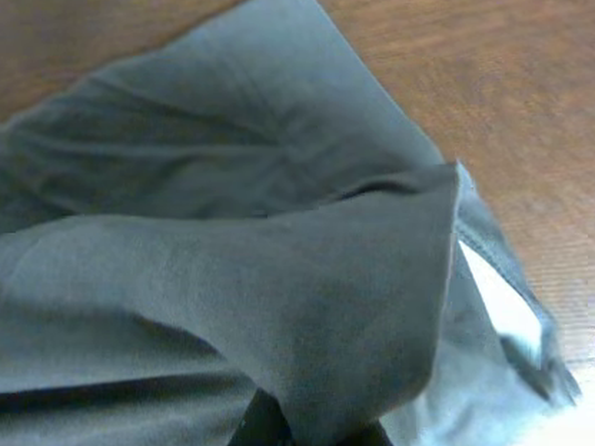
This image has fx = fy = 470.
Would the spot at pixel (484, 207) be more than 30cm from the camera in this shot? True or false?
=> False.
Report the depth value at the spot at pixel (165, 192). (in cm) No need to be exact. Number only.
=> 25
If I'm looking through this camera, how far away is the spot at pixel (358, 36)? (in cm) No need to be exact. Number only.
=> 24
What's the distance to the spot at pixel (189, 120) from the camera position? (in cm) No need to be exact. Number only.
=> 25
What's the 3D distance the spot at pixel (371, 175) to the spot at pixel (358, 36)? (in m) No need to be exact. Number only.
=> 0.08
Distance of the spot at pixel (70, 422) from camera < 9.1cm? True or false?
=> False.
